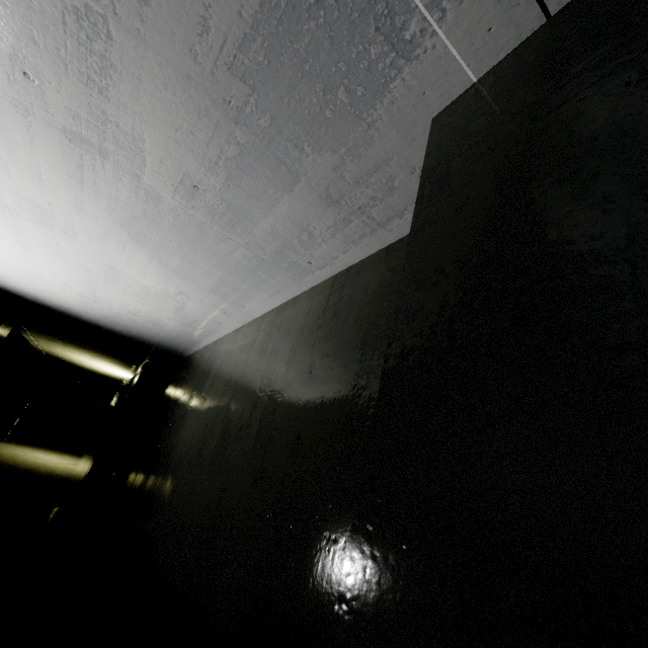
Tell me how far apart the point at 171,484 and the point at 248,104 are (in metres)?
3.98

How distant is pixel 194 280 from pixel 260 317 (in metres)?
0.87

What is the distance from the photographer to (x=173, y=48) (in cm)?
156

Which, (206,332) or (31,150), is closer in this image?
(31,150)

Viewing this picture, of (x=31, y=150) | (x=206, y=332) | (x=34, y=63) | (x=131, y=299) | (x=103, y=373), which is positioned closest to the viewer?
(x=34, y=63)

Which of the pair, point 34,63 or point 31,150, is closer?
point 34,63

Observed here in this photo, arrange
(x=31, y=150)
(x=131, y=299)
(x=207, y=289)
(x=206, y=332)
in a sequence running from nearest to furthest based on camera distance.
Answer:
(x=31, y=150), (x=207, y=289), (x=131, y=299), (x=206, y=332)

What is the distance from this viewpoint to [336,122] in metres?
1.67

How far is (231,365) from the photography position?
4117 mm

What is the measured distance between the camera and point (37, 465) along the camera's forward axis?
9852mm

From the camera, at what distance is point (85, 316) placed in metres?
6.52

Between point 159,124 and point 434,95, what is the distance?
1.59 meters

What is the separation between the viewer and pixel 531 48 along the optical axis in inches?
45.2

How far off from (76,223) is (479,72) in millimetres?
3717

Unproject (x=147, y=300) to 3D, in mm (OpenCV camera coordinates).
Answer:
(-2588, -349, 4746)

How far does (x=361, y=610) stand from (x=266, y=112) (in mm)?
2055

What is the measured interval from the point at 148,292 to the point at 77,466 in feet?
36.4

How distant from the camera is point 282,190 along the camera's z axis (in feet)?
7.14

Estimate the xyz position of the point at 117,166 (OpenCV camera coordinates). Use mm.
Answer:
(-1522, -1163, 2393)

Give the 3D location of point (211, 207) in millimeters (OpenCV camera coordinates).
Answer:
(-878, -909, 2520)

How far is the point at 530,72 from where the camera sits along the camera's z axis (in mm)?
1089

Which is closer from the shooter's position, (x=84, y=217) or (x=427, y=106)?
(x=427, y=106)

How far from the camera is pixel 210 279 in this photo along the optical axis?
363 cm
